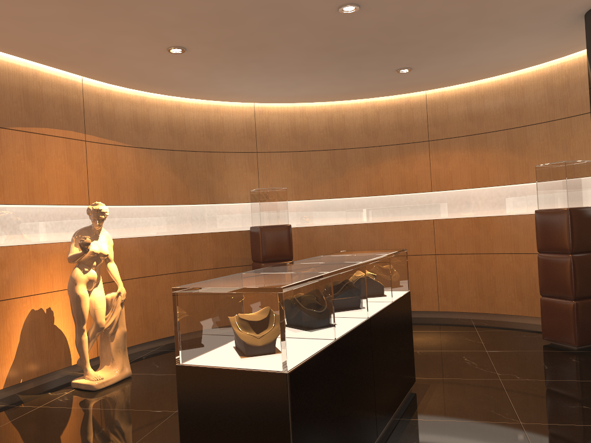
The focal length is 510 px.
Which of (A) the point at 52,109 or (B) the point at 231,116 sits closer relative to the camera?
(A) the point at 52,109

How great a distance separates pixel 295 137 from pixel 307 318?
220 inches

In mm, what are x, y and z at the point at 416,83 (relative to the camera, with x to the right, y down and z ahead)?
(1649, -1876, 6948)

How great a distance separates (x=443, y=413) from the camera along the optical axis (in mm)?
3864

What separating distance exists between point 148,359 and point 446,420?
12.1ft

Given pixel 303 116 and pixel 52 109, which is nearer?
pixel 52 109

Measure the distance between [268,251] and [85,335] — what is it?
2.50 meters

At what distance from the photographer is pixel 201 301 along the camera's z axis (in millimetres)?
2413

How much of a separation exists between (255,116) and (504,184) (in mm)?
3652

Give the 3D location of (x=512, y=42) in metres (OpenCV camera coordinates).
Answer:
(2.33, -1.92, 5.50)

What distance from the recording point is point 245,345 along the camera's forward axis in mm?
2318

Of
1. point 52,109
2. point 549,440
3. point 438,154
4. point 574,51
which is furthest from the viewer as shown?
point 438,154

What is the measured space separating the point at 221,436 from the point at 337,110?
6.14 m

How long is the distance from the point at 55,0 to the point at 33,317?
306cm

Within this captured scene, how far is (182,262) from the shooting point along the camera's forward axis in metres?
6.98

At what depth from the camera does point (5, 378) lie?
16.0 feet

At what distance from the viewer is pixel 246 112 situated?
7.58m

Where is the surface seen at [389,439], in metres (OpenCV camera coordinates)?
(0.64, 1.48, 3.47)

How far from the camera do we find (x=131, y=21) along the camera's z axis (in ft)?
14.3

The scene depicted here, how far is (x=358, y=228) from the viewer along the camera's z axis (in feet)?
25.5

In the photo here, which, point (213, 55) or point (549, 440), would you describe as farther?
point (213, 55)

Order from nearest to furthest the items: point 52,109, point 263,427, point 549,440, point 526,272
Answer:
point 263,427 < point 549,440 < point 52,109 < point 526,272

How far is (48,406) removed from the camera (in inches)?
180
